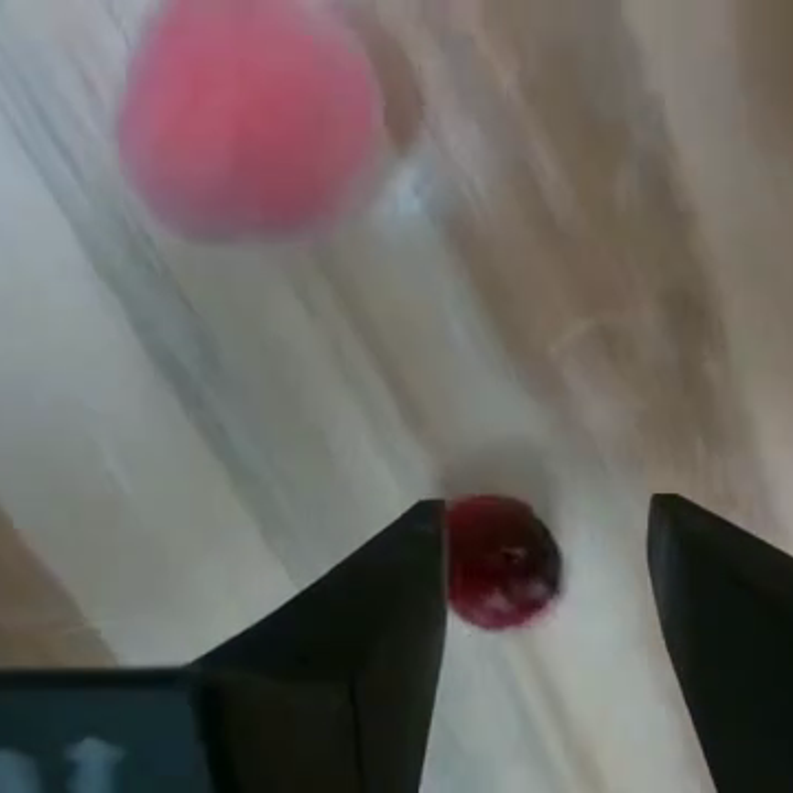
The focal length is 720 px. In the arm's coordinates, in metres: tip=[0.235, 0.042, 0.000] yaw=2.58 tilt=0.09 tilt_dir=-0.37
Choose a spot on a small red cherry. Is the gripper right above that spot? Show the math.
Small red cherry: at (503, 551)
Spot straight below the gripper: (545, 485)
Error right in the picture ≈ -0.007 m
Error up in the picture ≈ -0.007 m
Picture right, in the arm's axes = (cos(yaw), sin(yaw)) = (cos(2.58), sin(2.58)) = (-0.846, 0.533)
Picture up, in the arm's axes = (-sin(yaw), cos(yaw)) = (-0.533, -0.846)
Move = error right × picture right + error up × picture up = -0.007 × (-0.846, 0.533) + (-0.007) × (-0.533, -0.846) = (0.010, 0.002) m
New position = tip + move = (0.235, 0.042) + (0.010, 0.002) = (0.245, 0.044) m
Distance to move = √(0.010² + 0.002²) = 0.010 m
Lined up (within 0.02 m)? 0.010 < 0.02, so yes
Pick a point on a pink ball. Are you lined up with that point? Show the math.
Pink ball: at (254, 106)
Spot straight below the gripper: (545, 485)
Error right in the picture ≈ -0.042 m
Error up in the picture ≈ 0.061 m
Picture right, in the arm's axes = (cos(yaw), sin(yaw)) = (cos(2.58), sin(2.58)) = (-0.846, 0.533)
Picture up, in the arm's axes = (-sin(yaw), cos(yaw)) = (-0.533, -0.846)
Move = error right × picture right + error up × picture up = -0.042 × (-0.846, 0.533) + 0.061 × (-0.533, -0.846) = (0.003, -0.074) m
New position = tip + move = (0.235, 0.042) + (0.003, -0.074) = (0.238, -0.032) m
Distance to move = √(0.003² + (-0.074)²) = 0.074 m
Lined up (within 0.02 m)? 0.074 ≥ 0.02, so no
